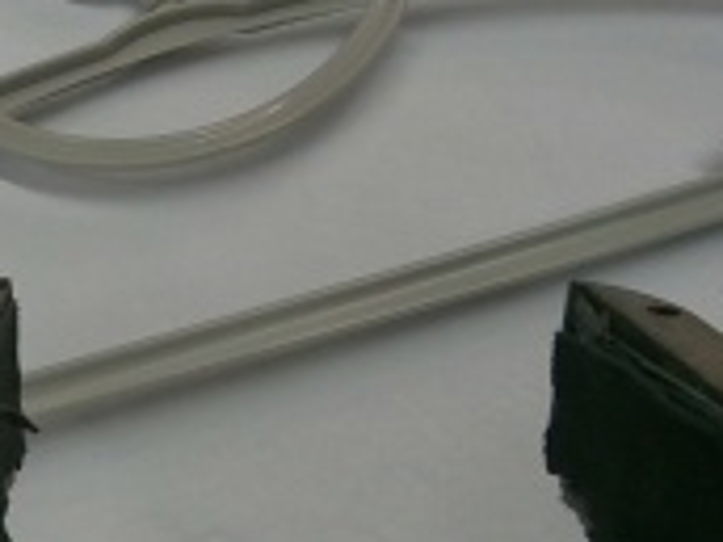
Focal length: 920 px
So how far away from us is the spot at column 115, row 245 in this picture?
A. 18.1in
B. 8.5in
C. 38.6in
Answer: B
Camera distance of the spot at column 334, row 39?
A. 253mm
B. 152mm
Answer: A
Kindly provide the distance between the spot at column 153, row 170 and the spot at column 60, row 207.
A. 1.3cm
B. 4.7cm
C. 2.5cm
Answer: C
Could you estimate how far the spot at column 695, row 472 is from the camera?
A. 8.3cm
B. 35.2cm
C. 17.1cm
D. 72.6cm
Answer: A
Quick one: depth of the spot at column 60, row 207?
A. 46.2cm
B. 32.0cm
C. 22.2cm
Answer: C
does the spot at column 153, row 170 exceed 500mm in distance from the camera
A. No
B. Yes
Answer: A
